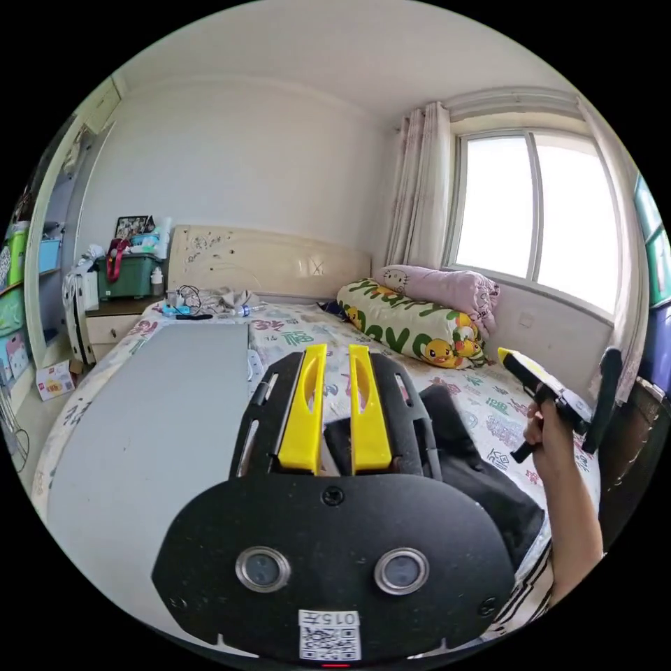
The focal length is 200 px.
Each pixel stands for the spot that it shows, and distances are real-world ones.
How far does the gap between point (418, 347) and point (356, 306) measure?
1.985ft

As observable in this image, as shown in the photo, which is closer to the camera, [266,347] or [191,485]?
[191,485]

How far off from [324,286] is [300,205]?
3.037 ft

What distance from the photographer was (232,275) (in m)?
1.598

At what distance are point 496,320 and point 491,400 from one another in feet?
2.547

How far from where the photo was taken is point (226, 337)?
33.49 inches

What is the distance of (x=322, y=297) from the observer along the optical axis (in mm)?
2098

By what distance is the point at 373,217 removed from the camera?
82.80 inches

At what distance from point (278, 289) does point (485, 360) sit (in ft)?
6.216

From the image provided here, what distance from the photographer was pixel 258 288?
1.751 metres

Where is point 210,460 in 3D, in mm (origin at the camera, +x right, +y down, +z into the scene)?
(-238, 223, 283)

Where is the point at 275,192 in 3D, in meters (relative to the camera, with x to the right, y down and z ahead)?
(-0.620, -1.486, 1.563)

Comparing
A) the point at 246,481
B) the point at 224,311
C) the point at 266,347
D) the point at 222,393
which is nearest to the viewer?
the point at 246,481

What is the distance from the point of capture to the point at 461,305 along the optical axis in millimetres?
943

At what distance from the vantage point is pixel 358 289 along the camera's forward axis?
149.0 cm

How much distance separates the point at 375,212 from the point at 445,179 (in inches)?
37.98

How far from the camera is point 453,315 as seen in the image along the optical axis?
91.4cm

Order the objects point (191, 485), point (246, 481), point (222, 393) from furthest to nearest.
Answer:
point (222, 393), point (191, 485), point (246, 481)

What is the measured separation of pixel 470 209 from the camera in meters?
1.379

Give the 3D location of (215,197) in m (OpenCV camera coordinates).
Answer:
(-1.145, -1.357, 1.328)

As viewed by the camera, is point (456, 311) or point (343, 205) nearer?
point (456, 311)

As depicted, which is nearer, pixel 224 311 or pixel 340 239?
pixel 224 311

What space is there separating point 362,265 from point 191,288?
1.831 m
